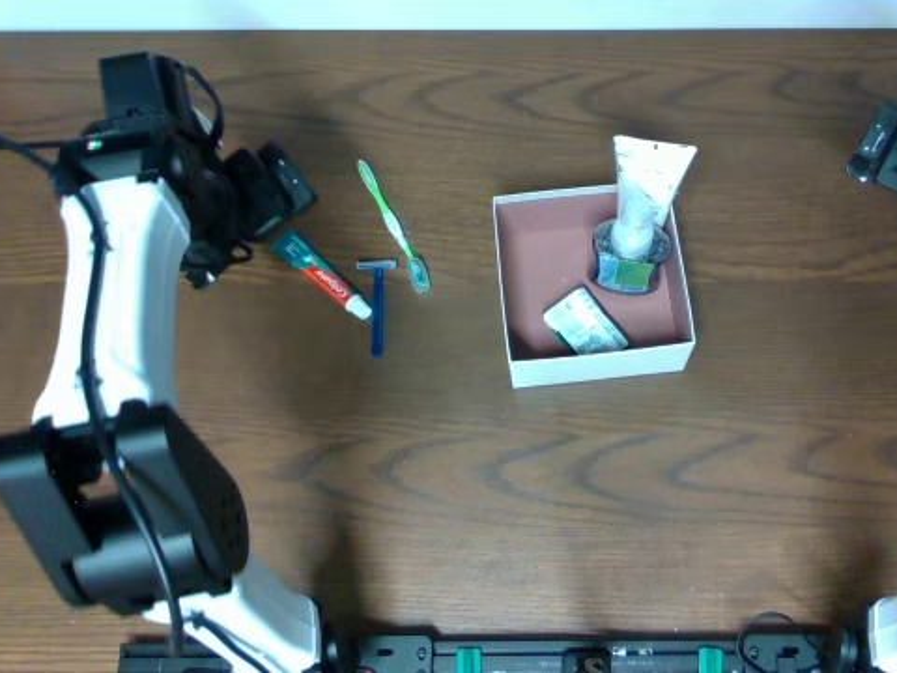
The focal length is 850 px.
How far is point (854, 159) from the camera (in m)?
0.759
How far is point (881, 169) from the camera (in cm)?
73.2
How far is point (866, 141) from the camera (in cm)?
74.9
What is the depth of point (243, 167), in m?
0.736
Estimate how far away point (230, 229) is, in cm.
71.1
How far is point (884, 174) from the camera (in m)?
0.733
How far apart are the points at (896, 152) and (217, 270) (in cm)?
61.2
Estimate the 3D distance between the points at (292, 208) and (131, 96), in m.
0.167
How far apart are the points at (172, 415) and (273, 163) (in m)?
0.373
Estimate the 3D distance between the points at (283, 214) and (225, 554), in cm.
34.6
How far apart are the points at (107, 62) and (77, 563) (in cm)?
36.4
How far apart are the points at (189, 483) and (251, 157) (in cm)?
37.2
